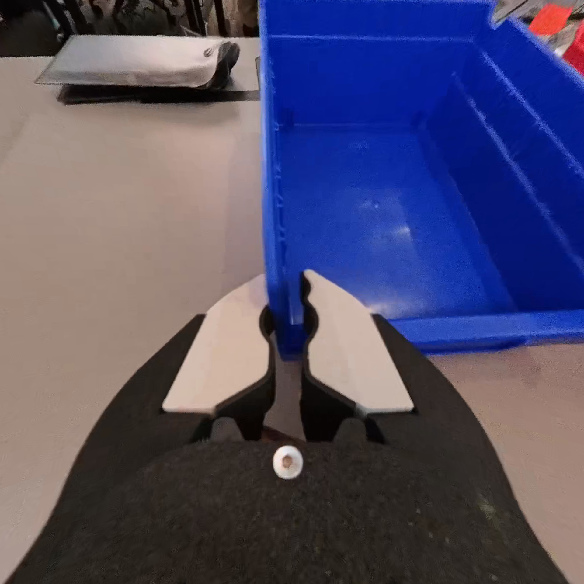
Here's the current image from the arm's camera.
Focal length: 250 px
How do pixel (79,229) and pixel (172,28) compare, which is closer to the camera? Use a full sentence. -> Of pixel (79,229) and pixel (172,28), the one in front from the camera's view is pixel (79,229).
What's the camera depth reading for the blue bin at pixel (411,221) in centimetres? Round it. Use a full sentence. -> From the viewpoint of this photo, the blue bin at pixel (411,221) is 24cm away.
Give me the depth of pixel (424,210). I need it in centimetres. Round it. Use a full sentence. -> The range from the camera to pixel (424,210) is 24cm.
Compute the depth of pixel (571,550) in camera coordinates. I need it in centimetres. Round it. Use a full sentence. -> The image puts pixel (571,550) at a depth of 14cm.
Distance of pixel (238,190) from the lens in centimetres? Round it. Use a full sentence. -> The distance between the lens and pixel (238,190) is 25cm.
